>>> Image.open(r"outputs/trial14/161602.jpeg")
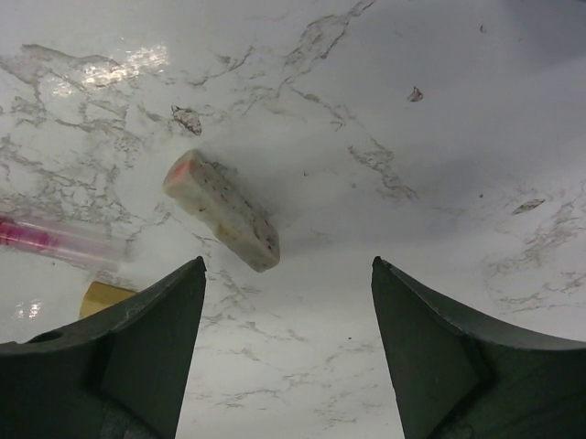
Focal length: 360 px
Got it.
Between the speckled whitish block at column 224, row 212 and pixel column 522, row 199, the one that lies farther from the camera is pixel column 522, row 199.
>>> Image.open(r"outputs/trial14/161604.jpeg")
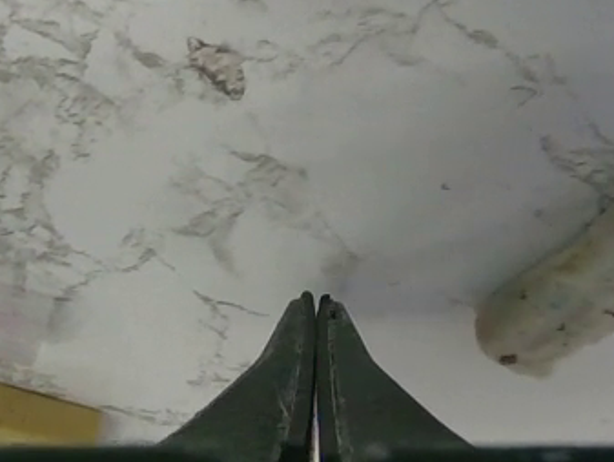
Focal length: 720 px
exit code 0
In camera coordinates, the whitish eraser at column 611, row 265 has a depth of 0.139m.
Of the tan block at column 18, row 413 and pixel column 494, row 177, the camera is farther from the tan block at column 18, row 413.
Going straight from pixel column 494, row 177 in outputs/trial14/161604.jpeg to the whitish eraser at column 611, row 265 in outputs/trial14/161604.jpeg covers 0.029m.
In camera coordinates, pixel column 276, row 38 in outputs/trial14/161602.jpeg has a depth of 0.114m.
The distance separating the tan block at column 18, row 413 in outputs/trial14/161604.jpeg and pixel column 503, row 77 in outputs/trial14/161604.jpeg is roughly 0.131m.
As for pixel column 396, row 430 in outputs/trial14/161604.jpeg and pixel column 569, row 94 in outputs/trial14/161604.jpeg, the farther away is pixel column 569, row 94 in outputs/trial14/161604.jpeg.
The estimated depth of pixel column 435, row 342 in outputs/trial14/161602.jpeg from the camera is 0.085m.
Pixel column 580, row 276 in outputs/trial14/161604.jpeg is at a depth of 0.141m.
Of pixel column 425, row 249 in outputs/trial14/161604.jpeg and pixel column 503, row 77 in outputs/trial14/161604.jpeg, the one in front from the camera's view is pixel column 503, row 77 in outputs/trial14/161604.jpeg.
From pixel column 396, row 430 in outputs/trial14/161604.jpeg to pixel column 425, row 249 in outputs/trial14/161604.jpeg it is 0.070m.
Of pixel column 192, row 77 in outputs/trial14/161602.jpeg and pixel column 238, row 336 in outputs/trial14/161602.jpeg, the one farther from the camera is pixel column 238, row 336 in outputs/trial14/161602.jpeg.
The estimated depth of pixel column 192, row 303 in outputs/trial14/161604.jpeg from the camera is 0.157m.
